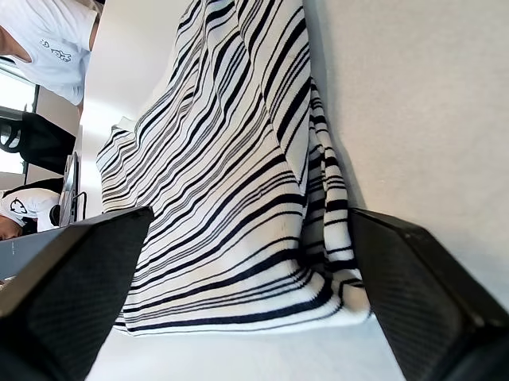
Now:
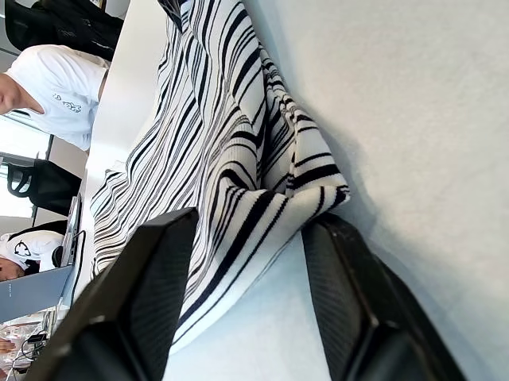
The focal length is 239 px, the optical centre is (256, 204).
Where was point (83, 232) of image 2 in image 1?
[83, 193]
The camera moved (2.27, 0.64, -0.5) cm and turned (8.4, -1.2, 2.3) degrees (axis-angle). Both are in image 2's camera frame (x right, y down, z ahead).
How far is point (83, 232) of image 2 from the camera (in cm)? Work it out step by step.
Same point in image 1: (83, 193)
Lens distortion: small
Corrected for the turn = (83, 193) rotated by (-8.4, 1.2, -2.3) degrees = (90, 235)
Parallax in x = 90 - 83 = 7 px, too small to triangulate
Estimated depth ≈ 59.0 cm
